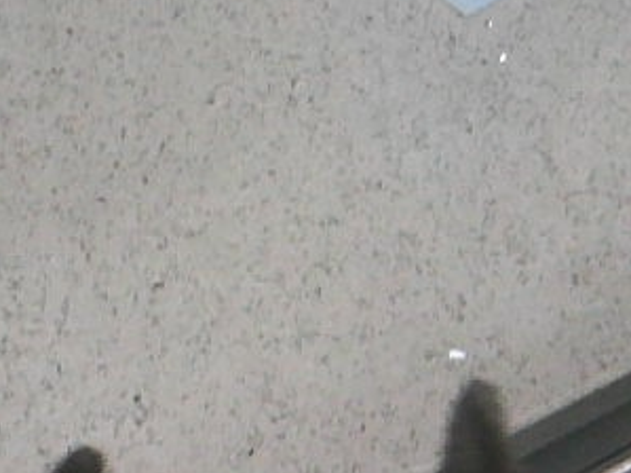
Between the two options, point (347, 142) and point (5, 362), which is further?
point (347, 142)

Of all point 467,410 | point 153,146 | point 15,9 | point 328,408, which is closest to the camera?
point 467,410

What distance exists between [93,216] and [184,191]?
0.108ft

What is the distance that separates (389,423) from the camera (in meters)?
0.32

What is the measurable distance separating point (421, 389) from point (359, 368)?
0.02 metres

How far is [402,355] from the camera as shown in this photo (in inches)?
13.23

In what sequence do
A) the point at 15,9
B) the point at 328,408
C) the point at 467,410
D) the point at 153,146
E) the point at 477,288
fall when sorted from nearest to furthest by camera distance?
1. the point at 467,410
2. the point at 328,408
3. the point at 477,288
4. the point at 153,146
5. the point at 15,9

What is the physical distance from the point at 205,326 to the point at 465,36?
0.17m

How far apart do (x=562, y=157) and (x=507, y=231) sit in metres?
0.04

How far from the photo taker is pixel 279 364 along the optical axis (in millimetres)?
331

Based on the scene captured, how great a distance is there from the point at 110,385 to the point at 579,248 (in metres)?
0.17

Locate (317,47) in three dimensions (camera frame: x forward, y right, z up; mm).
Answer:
(409, 1, 74)

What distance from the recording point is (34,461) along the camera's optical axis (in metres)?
0.31

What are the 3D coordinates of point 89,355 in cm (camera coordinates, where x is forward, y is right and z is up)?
(32.8, -7.2, -3.8)

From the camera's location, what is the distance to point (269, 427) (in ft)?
1.04

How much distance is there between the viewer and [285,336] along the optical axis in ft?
1.10

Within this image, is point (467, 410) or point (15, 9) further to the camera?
point (15, 9)

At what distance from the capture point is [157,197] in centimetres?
36.5

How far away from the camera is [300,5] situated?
422mm

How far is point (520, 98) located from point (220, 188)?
122 millimetres

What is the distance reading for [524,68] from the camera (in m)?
0.41

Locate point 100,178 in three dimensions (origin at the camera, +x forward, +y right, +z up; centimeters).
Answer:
(36.7, -7.6, 2.0)

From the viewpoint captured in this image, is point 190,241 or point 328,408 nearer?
point 328,408
